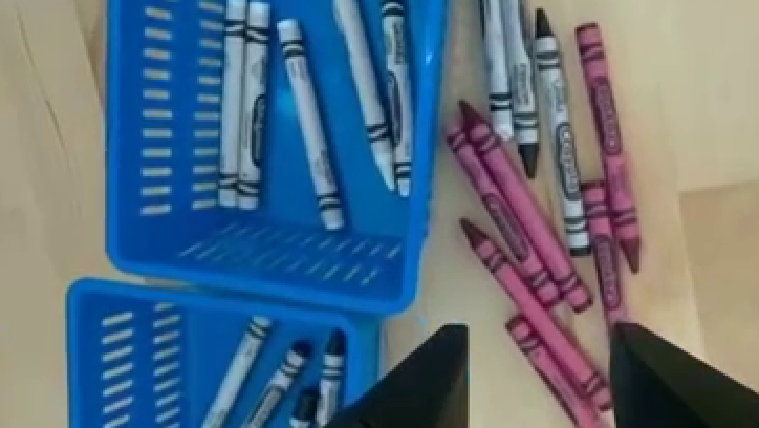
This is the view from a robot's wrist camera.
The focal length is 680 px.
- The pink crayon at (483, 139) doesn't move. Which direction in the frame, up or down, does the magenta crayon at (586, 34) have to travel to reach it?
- down
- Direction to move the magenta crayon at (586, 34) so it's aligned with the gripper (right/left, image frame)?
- left
